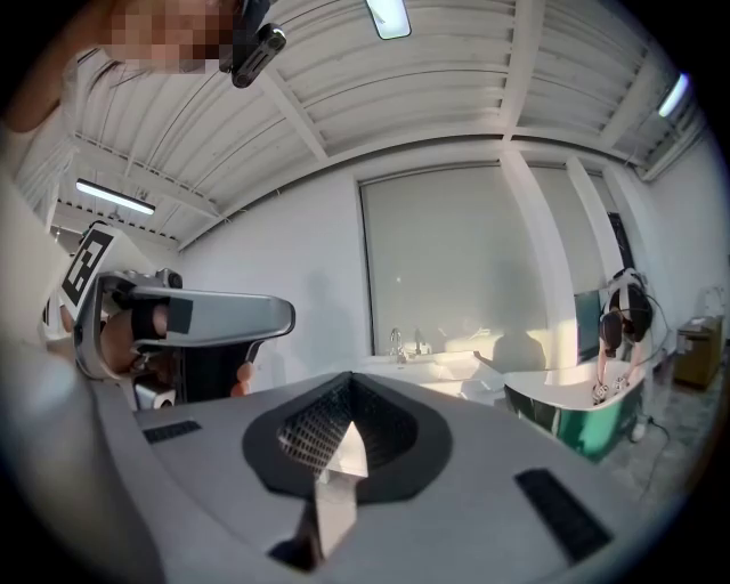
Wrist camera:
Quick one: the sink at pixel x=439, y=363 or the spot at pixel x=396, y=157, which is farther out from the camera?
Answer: the spot at pixel x=396, y=157
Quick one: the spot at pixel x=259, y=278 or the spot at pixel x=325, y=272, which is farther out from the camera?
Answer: the spot at pixel x=259, y=278
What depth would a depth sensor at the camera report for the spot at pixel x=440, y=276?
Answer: 4.2 feet
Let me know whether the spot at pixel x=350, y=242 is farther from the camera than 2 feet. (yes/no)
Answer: yes
